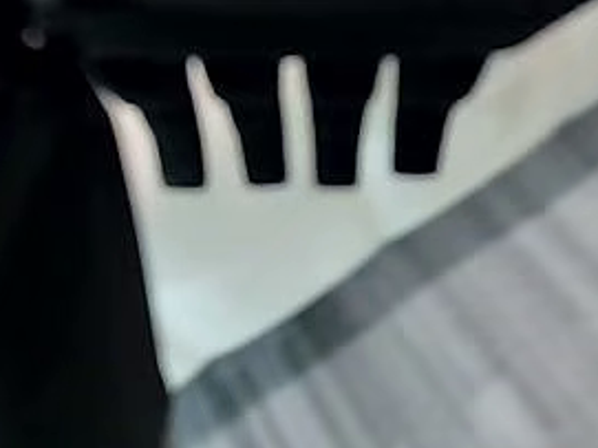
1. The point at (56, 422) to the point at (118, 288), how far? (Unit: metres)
approximately 0.020 metres
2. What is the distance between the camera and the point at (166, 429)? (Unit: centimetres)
approximately 12.1 centimetres
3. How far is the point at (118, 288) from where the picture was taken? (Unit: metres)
approximately 0.100 metres
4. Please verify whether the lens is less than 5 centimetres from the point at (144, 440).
no
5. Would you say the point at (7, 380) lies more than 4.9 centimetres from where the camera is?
yes
